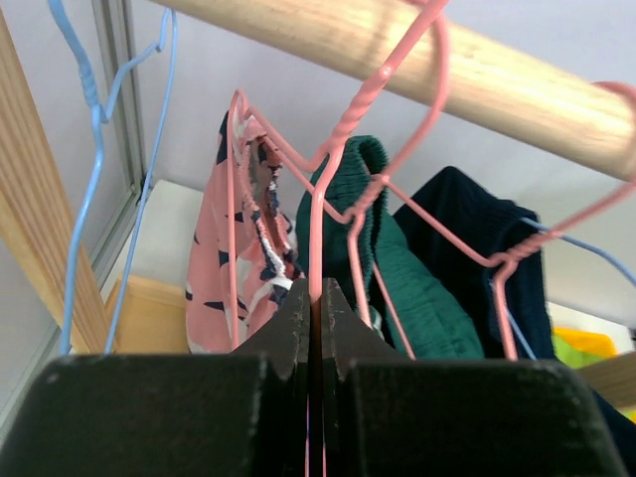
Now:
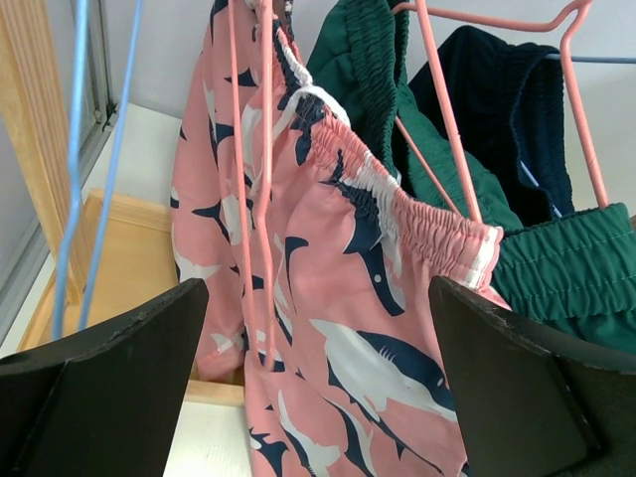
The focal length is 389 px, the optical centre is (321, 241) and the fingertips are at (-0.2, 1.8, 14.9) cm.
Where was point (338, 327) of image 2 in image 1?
out of view
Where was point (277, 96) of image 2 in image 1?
[260, 267]
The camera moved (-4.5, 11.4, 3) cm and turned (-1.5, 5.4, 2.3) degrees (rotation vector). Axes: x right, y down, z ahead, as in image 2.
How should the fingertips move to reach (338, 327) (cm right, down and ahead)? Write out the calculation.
Same point in image 1: out of view, so can't triangulate
Estimated depth ≈ 22.5 cm
Right of the camera = (x − centre x) × depth ÷ focal length = (338 − 321) × 22.5 ÷ 389 = 1.0 cm
Down from the camera = (y − centre y) × depth ÷ focal length = (327 − 241) × 22.5 ÷ 389 = 5.0 cm
Offset = (right, down, depth) − fingertips = (1.0, 5.0, 22.5) − (-0.2, 1.8, 14.9) = (1.2, 3.2, 7.6) cm
Is that point where the fingertips would close? no
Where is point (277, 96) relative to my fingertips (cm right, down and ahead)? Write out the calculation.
Same point in image 1: (260, 267)
Lens distortion: small
Corrected for the turn = (260, 267) rotated by (1.5, -5.4, -2.3) degrees = (223, 260)
Disparity in y = 260 − 96 = 164 px
Pixels from centre = 260 − 241 = 19 px
Depth = (focal length × move down − pixels from centre × move ahead) ÷ disparity = (389 × 11.4 − 19 × 3) ÷ 164 = (4434.6 − 57) ÷ 164 = 4377.6 ÷ 164 = 26.7 cm
Right of the camera = (x − centre x) × depth ÷ focal length = (277 − 321) × 26.7 ÷ 389 = -3.0 cm
Down from the camera = (y − centre y) × depth ÷ focal length = (96 − 241) × 26.7 ÷ 389 = -10.0 cm
Offset = (right, down, depth) − fingertips = (-3.0, -10.0, 26.7) − (-0.2, 1.8, 14.9) = (-2.8, -11.8, 11.8) cm
Is that point where the fingertips would close? no
